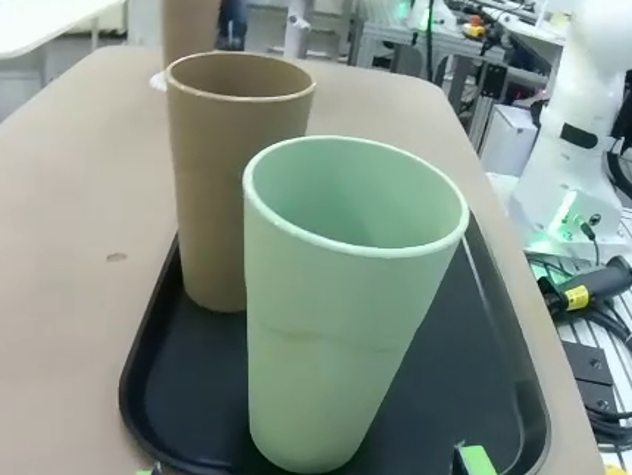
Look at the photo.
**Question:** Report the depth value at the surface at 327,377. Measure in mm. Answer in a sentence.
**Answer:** The surface at 327,377 appears at a camera distance of 211 mm.

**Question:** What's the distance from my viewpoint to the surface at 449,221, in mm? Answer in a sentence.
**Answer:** From the lens, the surface at 449,221 is about 210 mm away.

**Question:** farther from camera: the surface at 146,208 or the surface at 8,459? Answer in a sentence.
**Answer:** Of the surface at 146,208 and the surface at 8,459, the more remote from the camera is the surface at 146,208.

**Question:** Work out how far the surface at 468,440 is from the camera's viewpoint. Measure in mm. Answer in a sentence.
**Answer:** Along the camera's viewing axis, the surface at 468,440 is 297 mm out.

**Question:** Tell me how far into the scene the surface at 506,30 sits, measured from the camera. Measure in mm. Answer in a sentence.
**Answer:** Measured from the camera, the surface at 506,30 is 2162 mm away.

